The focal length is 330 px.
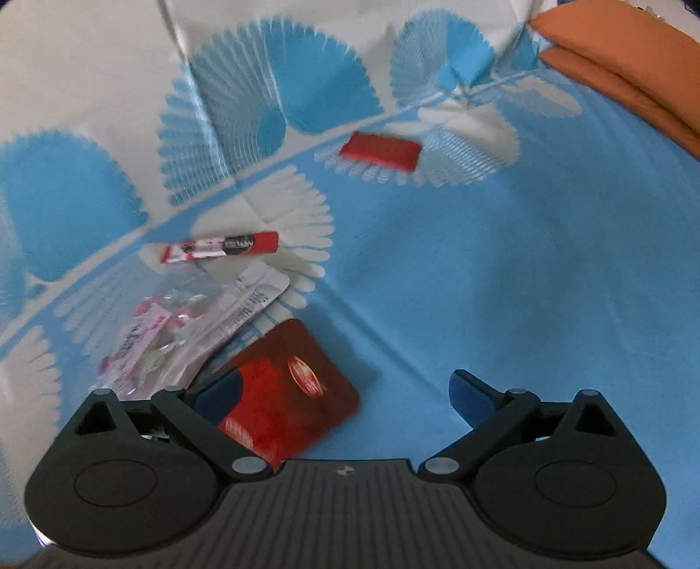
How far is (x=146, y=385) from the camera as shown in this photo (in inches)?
7.27

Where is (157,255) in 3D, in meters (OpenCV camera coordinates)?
(-0.164, -0.034, 0.248)

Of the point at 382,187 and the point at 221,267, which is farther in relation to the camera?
the point at 382,187

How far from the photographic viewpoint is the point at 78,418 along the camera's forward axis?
0.06m

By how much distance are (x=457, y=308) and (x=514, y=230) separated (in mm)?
98

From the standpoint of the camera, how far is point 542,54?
0.52 metres

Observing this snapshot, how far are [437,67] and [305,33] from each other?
21.7 centimetres

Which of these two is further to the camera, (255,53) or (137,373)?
(255,53)

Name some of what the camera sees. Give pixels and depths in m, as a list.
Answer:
- dark red packet (288, 384): 0.182 m
- red bar (379, 150): 0.322 m

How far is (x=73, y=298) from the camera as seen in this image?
0.707 feet

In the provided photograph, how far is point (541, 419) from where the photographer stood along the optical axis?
0.07 m

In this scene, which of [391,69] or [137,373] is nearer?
[137,373]

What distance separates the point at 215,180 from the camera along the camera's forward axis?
0.28m

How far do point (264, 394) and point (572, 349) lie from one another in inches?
7.80

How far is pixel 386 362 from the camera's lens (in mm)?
189

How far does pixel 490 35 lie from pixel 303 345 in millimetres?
618

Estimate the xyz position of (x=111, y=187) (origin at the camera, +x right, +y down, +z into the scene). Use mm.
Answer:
(-206, -94, 222)

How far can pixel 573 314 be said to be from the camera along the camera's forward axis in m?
0.19
